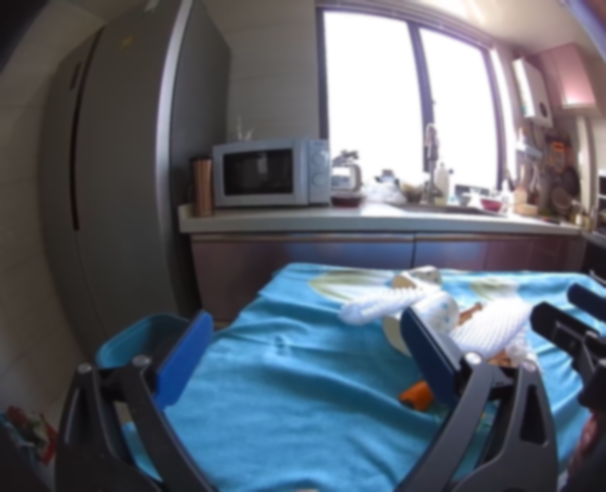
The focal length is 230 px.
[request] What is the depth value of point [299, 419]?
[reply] 16.2 cm
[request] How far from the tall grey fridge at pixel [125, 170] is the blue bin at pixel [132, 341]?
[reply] 51.6 cm
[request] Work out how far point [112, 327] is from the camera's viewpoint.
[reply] 69.2 cm
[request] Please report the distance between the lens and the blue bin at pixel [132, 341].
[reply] 32.8 cm
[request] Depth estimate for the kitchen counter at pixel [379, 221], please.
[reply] 67.1 cm
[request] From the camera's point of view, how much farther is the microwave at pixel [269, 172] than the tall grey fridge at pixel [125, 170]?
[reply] 28.1 cm
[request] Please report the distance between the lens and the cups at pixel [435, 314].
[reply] 21.9 cm
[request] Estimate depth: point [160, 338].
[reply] 38.5 cm
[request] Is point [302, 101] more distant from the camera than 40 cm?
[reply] yes
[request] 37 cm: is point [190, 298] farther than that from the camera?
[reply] yes
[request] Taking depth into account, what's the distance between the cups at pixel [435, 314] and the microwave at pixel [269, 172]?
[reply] 74.1 cm
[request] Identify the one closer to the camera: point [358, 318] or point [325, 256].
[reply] point [358, 318]
